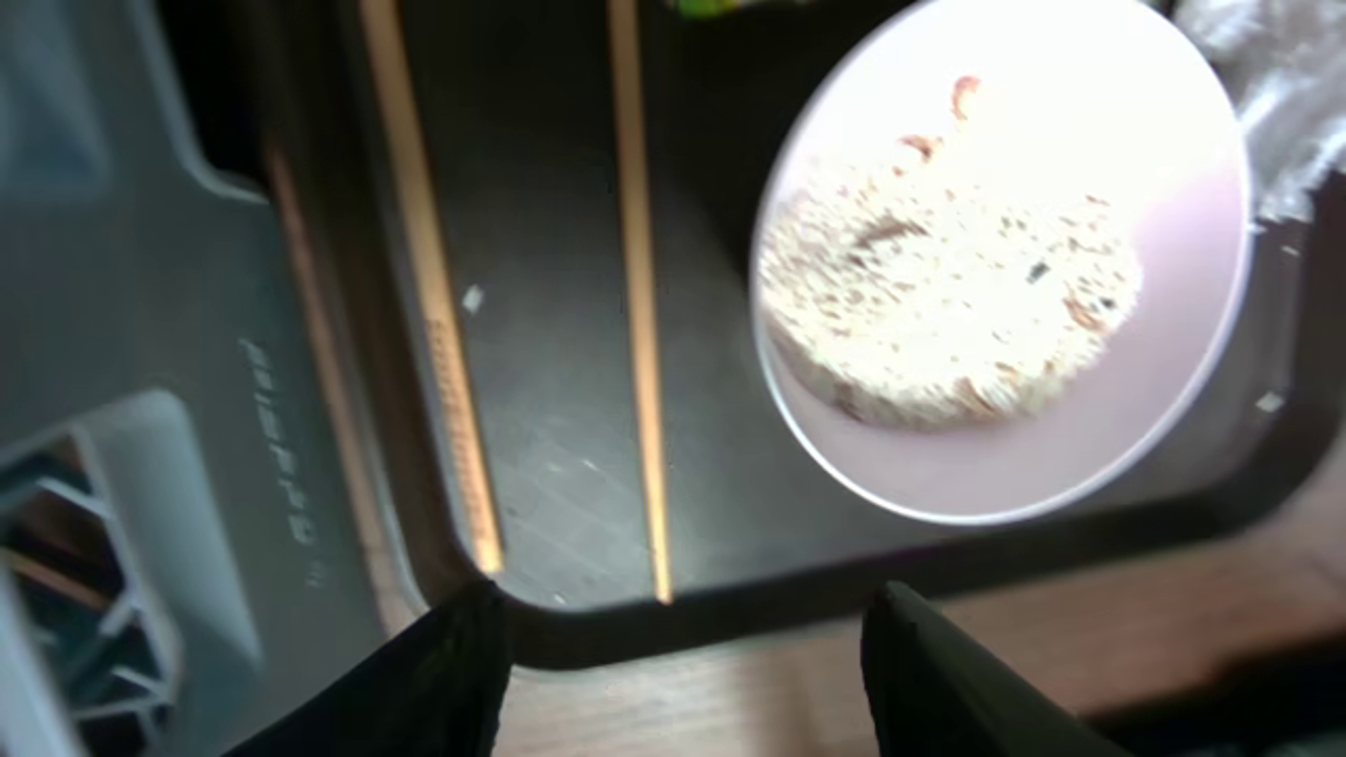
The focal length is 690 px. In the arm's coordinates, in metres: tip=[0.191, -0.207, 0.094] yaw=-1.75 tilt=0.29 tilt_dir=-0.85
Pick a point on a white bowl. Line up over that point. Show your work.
White bowl: pixel (1124, 411)
Going straight down, the gripper lands at: (610, 415)
Error right in the picture ≈ 0.130 m
Error up in the picture ≈ 0.007 m
Picture right, in the arm's axes = (cos(yaw), sin(yaw)) = (cos(-1.75), sin(-1.75)) = (-0.178, -0.984)
Picture up, in the arm's axes = (-sin(yaw), cos(yaw)) = (0.984, -0.178)
Move = error right * picture right + error up * picture up = 0.130 * (-0.178, -0.984) + 0.007 * (0.984, -0.178) = (-0.016, -0.129) m
New position = tip + move = (0.191, -0.207) + (-0.016, -0.129) = (0.175, -0.336) m
Length of the move = sqrt((-0.016)^2 + (-0.129)^2) = 0.130 m
Already lined up (within 0.02 m)? 0.130 >= 0.02, so no
